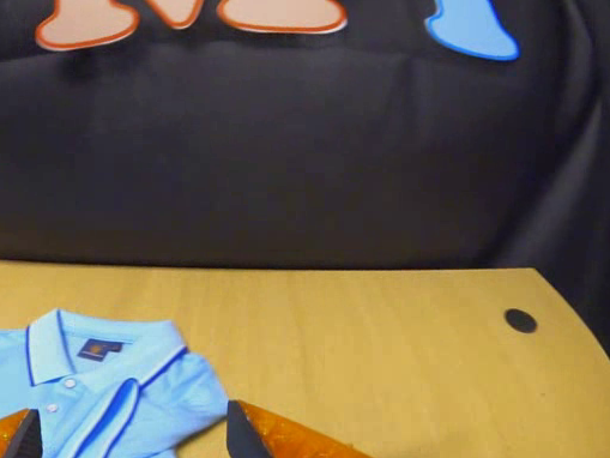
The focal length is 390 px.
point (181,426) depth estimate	24.4 cm
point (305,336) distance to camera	39.7 cm
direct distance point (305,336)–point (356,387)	9.1 cm
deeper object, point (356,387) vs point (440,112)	Point (440,112)
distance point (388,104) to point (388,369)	32.5 cm
